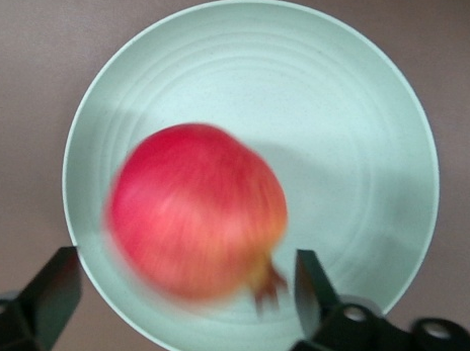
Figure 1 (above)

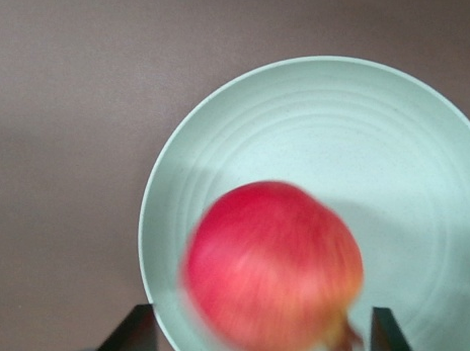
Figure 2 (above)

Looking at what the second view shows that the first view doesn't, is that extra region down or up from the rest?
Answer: Up
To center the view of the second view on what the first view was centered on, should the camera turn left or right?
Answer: Right
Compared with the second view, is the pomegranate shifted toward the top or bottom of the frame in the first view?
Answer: Top
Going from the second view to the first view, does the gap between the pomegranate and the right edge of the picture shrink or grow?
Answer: Grow
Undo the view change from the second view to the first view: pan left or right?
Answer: Left
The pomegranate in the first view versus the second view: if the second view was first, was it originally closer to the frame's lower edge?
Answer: Yes
